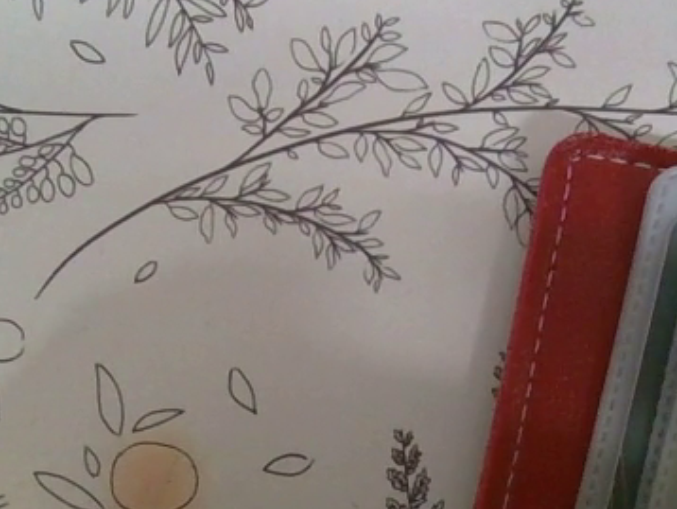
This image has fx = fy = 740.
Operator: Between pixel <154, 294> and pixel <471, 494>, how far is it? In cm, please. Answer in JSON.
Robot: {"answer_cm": 5.3}
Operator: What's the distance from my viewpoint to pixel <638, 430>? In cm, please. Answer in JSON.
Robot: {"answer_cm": 9.2}
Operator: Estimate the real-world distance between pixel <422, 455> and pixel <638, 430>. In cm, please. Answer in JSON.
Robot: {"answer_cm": 2.9}
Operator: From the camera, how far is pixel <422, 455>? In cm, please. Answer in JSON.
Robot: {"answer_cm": 10.1}
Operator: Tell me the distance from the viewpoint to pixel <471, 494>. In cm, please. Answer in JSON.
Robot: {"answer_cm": 9.9}
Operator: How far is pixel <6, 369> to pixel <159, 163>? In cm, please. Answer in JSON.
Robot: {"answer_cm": 3.8}
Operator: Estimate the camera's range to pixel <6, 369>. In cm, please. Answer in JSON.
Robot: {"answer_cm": 10.8}
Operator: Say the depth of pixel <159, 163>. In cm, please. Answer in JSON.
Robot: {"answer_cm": 10.9}
